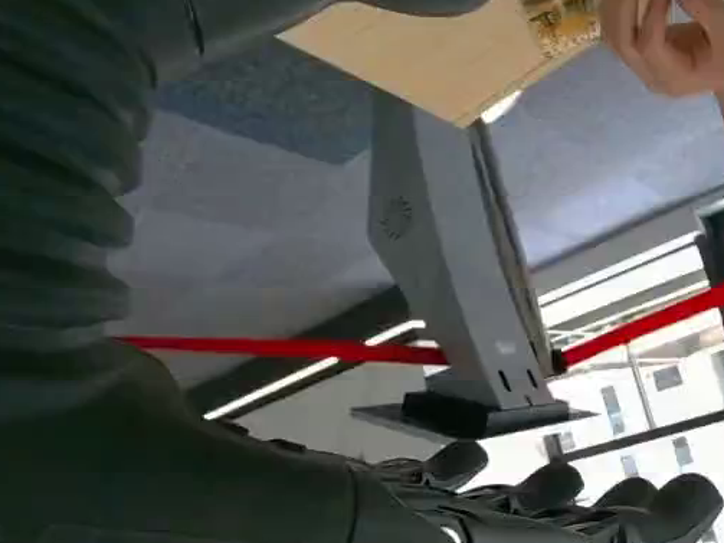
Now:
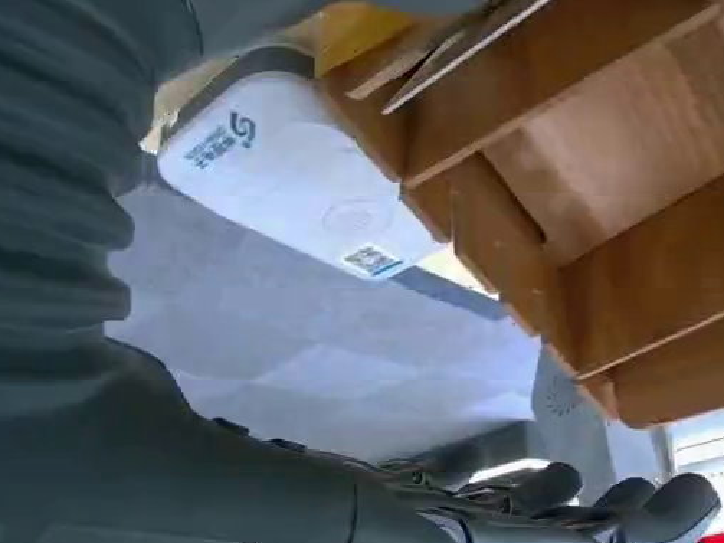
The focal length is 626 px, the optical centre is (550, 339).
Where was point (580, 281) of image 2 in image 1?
out of view
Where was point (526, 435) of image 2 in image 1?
[406, 299]
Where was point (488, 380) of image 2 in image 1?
[350, 241]
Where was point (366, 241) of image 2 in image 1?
out of view
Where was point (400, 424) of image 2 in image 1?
[268, 300]
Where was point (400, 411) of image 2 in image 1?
[263, 285]
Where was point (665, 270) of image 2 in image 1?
out of view
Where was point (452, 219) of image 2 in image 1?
out of view
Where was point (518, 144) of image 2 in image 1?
out of view
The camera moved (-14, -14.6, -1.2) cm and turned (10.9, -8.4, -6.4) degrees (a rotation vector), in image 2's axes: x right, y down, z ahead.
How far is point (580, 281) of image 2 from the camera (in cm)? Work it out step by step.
In image 1: out of view, so can't triangulate
Estimated depth ≈ 25.8 cm
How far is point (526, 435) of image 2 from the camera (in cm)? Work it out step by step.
In image 1: (406, 299)
Lens distortion: small
With the camera's turn undone = (406, 299) rotated by (-10.9, 8.4, 6.4) degrees = (498, 408)
Shift in x = 498 − 526 = -28 px
Pixels from centre = 498 − 550 = -52 px
Depth = (focal length × move right − pixels from centre × move ahead) / shift = (626 × (-14) − (-52) × (-1.2)) / (-28) = (-8764 − 62.4) / (-28) = -8826.4 / (-28) = 315.2 cm
